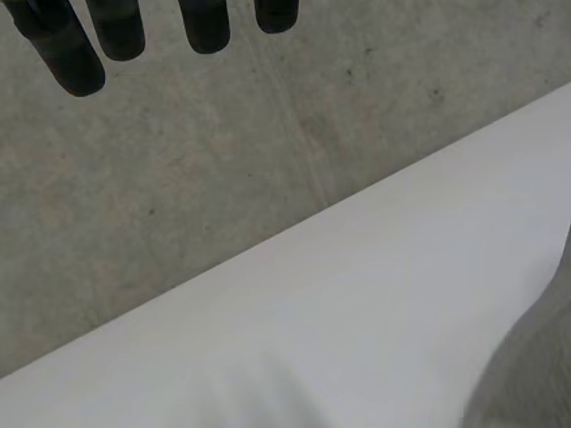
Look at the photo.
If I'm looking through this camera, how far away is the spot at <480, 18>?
roughly 74.8 centimeters
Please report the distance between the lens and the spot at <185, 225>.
roughly 66.8 centimeters
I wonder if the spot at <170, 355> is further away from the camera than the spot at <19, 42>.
no
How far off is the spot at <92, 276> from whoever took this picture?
roughly 64.4 centimeters
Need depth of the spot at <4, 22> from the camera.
roughly 57.0 centimeters
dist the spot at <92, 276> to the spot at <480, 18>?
roughly 63.0 centimeters
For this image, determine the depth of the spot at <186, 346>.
roughly 50.4 centimeters
